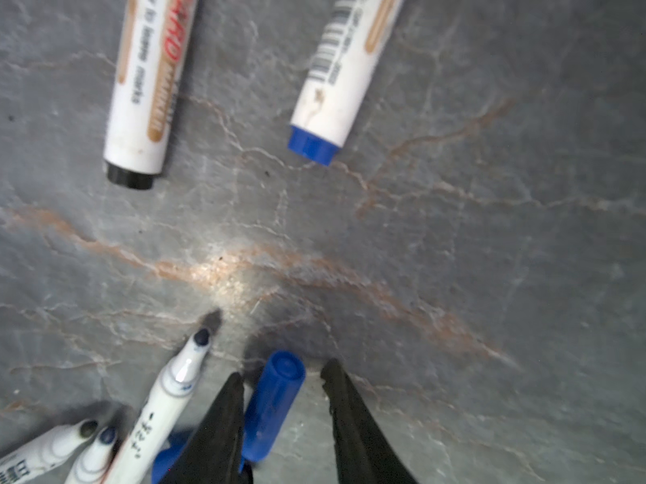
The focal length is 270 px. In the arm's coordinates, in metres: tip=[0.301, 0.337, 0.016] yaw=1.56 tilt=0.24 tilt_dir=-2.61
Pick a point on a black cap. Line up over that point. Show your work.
Black cap: pixel (136, 180)
Going straight down, the gripper lands at: (285, 388)
Offset right in the picture ≈ -0.039 m
Offset up in the picture ≈ 0.067 m
Picture right, in the arm's axes = (cos(yaw), sin(yaw)) = (cos(1.56), sin(1.56)) = (0.011, 1.000)
Picture up, in the arm's axes = (-sin(yaw), cos(yaw)) = (-1.000, 0.011)
Move = offset right * picture right + offset up * picture up = -0.039 * (0.011, 1.000) + 0.067 * (-1.000, 0.011) = (-0.067, -0.038) m
New position = tip + move = (0.301, 0.337) + (-0.067, -0.038) = (0.234, 0.299) m
Length of the move = sqrt((-0.067)^2 + (-0.038)^2) = 0.077 m
Lined up before moving (within 0.02 m)? 0.077 >= 0.02, so no
